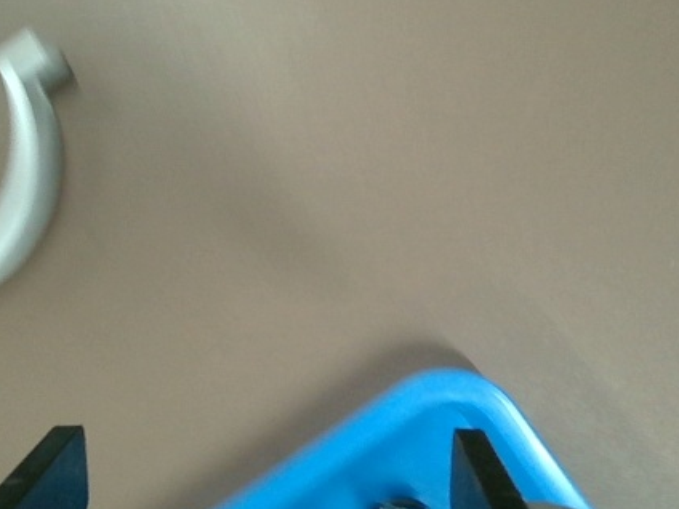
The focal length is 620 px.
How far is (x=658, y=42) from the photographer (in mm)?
312

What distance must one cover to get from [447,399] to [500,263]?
75 millimetres

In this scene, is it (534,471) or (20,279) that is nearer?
(534,471)

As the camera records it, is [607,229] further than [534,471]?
Yes

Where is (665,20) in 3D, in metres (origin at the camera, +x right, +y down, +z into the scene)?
(0.163, -0.117, 0.311)

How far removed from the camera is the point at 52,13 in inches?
12.87

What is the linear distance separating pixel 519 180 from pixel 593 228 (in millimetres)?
43

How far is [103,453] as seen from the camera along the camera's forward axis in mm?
329

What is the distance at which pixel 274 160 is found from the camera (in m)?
0.322

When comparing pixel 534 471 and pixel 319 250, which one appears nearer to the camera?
pixel 534 471

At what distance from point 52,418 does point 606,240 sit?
30.4 centimetres

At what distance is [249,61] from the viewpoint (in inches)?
12.68

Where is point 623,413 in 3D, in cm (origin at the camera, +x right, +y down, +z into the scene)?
(14.0, 7.8, 31.6)

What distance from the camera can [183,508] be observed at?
0.328 m

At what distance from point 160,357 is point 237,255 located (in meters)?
0.068

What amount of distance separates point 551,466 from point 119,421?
21.6 centimetres

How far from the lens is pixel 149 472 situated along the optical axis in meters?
0.328

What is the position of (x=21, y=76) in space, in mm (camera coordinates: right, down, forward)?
(-163, -92, 305)

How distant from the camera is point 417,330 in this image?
32.0cm

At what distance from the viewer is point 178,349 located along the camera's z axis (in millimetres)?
326

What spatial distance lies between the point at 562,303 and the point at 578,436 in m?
0.066
